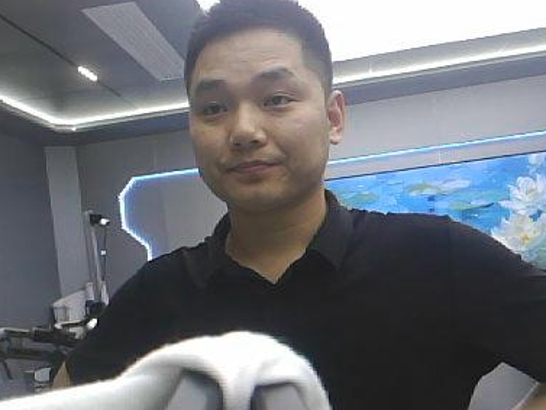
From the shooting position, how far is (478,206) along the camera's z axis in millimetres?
4892

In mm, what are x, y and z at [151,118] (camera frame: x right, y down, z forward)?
(-824, -589, 4819)

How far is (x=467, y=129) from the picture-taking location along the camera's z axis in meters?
4.842

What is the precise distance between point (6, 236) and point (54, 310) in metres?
0.710

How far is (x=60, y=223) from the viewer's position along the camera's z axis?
503.2 centimetres

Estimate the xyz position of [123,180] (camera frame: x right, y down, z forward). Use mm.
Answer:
(-1070, -177, 5076)

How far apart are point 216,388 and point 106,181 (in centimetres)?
512.3

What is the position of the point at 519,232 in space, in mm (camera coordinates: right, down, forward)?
(1622, 185, 4874)

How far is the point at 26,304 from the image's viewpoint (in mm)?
4412

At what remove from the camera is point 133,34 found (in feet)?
11.554

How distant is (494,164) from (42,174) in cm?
306.2

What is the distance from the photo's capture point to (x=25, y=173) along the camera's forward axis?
4684 mm

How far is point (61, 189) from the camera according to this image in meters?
5.051

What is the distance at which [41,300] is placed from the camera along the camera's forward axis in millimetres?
4617

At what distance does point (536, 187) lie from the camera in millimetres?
4857

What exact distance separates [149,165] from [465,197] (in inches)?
85.87

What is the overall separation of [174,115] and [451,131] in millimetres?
1841
